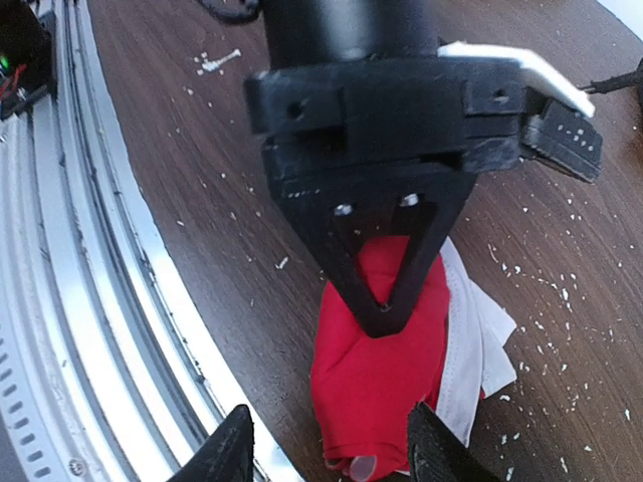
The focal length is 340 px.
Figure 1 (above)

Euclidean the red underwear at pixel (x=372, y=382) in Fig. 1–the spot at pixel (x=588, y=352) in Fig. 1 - 15.1 centimeters
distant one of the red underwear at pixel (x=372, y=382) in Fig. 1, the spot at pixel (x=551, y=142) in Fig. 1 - The red underwear at pixel (x=372, y=382) in Fig. 1
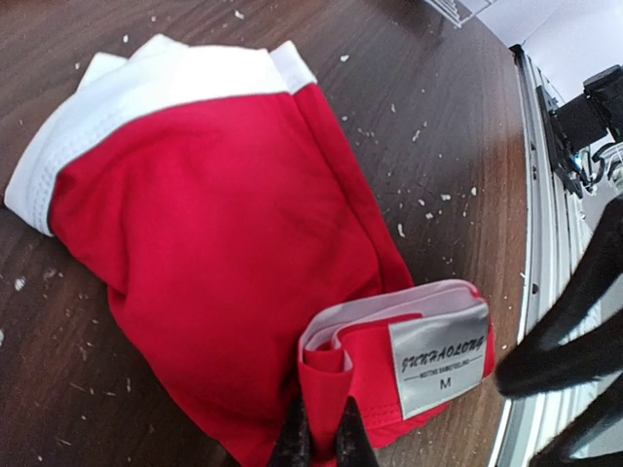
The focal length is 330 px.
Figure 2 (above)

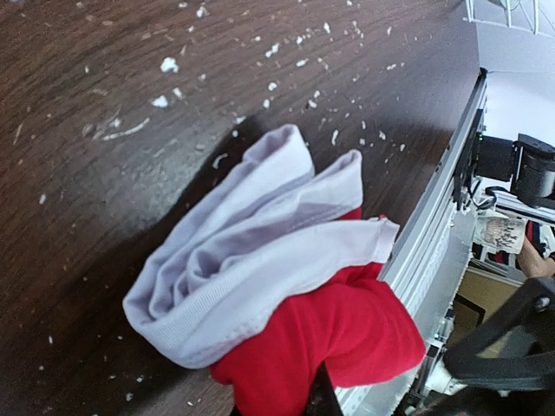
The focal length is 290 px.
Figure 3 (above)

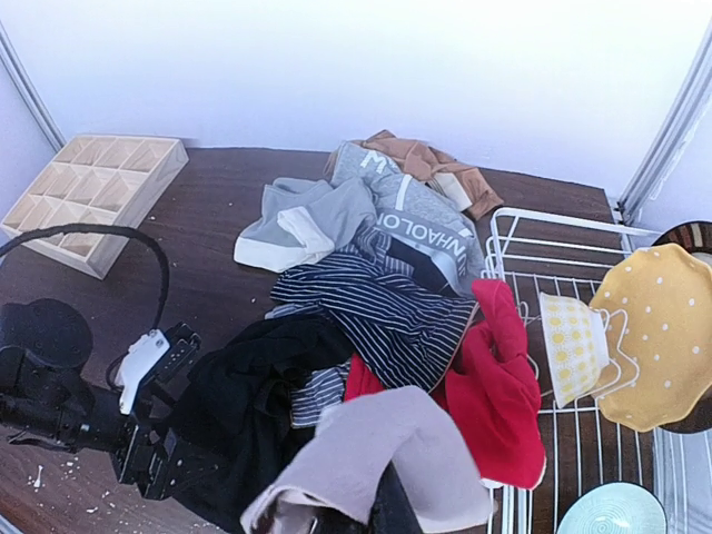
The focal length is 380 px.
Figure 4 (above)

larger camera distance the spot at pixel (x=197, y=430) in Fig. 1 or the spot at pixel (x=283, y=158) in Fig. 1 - The spot at pixel (x=197, y=430) in Fig. 1
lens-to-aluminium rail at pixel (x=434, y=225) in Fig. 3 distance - 28.5 centimeters
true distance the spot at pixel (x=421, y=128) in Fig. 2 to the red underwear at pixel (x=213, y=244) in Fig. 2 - 15.5 centimeters
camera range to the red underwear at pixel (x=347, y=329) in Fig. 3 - 8.5 centimeters
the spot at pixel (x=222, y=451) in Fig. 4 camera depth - 30.9 centimeters
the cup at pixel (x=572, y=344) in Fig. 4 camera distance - 28.8 centimeters
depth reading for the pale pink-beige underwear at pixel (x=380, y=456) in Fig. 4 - 8.1 centimeters
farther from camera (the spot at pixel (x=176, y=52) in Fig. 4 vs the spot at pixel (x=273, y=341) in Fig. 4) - The spot at pixel (x=176, y=52) in Fig. 4
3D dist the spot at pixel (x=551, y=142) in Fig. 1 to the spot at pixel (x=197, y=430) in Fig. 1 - 20.7 centimeters
